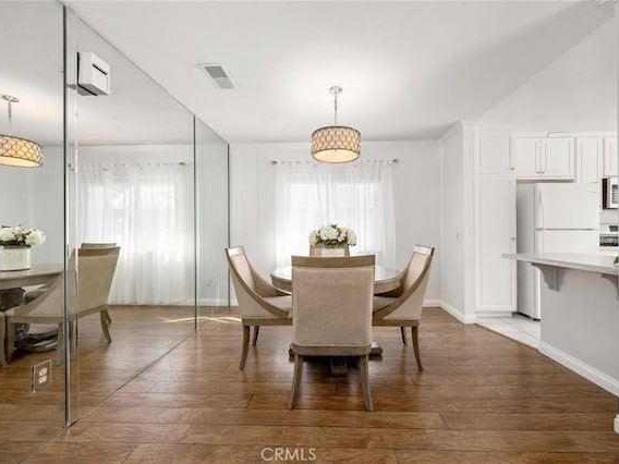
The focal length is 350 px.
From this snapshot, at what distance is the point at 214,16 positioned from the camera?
6.72 feet

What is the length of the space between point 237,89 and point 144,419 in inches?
102

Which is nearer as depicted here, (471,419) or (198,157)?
(471,419)

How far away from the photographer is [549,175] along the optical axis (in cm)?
443

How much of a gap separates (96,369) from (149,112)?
1965 millimetres

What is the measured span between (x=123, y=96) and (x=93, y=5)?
64 cm

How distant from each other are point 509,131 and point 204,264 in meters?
3.89

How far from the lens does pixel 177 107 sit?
3313 millimetres

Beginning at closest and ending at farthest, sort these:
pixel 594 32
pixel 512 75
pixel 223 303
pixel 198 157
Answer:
pixel 594 32 < pixel 512 75 < pixel 198 157 < pixel 223 303

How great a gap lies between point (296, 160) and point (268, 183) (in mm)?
518

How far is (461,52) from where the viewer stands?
248 centimetres

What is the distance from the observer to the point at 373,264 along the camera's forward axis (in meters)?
2.00

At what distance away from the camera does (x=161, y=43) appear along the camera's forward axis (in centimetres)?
232

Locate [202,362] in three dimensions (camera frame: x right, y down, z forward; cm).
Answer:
(-86, 105, 281)

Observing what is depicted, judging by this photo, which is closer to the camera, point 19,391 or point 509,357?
point 19,391

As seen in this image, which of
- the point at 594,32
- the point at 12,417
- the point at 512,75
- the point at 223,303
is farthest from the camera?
the point at 223,303

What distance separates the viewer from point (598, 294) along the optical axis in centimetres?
237

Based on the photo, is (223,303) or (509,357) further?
(223,303)

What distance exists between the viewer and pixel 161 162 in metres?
2.98

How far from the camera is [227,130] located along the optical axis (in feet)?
14.1

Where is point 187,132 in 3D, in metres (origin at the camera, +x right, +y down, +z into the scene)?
(-1.23, -1.01, 3.54)

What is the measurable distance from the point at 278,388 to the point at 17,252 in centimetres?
164

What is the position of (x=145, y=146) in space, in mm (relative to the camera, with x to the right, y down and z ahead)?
(-1312, -683, 2791)
